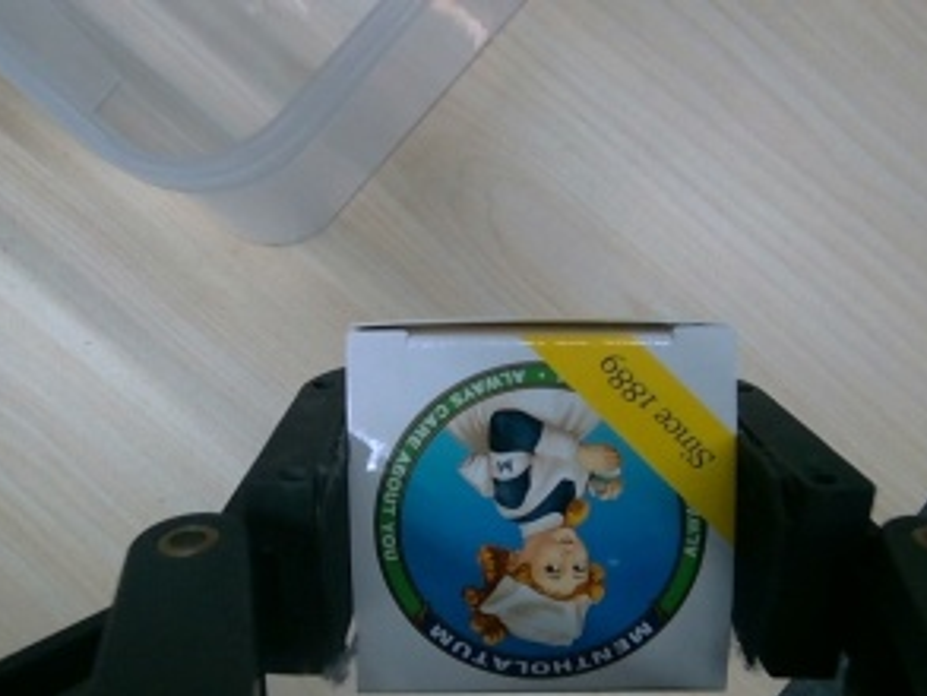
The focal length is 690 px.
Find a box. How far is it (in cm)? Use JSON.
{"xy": [539, 435], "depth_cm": 8.1}
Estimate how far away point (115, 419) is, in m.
0.253
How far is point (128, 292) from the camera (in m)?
0.254
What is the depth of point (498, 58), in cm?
26.5
